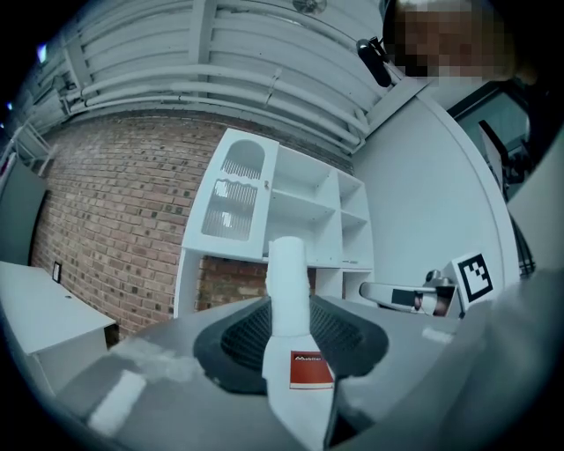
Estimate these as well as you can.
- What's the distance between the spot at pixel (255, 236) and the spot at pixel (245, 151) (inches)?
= 17.4
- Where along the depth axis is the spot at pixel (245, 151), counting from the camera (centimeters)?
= 60.6
